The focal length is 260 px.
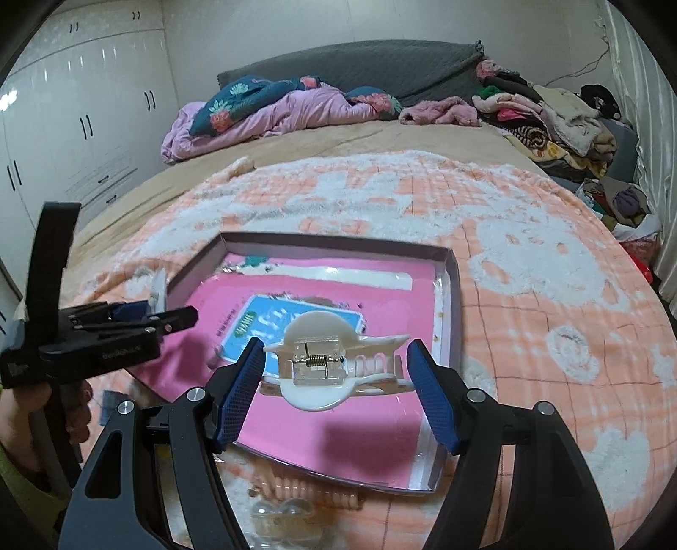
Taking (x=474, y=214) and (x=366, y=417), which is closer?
(x=366, y=417)

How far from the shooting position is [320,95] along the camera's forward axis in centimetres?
115.9

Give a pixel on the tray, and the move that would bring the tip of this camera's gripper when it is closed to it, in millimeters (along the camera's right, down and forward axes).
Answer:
(449,262), offset (114, -52, 117)

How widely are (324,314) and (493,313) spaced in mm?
198

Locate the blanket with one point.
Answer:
(529, 254)

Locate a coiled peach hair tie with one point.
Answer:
[305, 487]

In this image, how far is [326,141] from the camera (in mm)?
910

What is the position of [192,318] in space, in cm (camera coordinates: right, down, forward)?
(-12.0, 3.4, 19.2)

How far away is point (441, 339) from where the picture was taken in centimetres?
21.1

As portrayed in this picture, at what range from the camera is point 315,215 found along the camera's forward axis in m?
0.415

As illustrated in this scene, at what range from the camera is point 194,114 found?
4.118 feet

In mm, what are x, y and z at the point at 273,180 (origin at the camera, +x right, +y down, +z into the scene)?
(-151, -236, 589)

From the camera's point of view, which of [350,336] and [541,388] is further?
[541,388]

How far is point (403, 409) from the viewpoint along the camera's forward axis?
0.171m

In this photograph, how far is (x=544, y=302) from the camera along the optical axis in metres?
0.216

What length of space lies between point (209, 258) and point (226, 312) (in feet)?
0.329

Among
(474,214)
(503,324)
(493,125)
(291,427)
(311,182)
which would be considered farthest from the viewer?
(493,125)

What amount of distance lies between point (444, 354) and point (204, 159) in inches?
56.71

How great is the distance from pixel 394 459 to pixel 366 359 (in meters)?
0.105

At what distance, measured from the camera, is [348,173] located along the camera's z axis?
0.560 metres
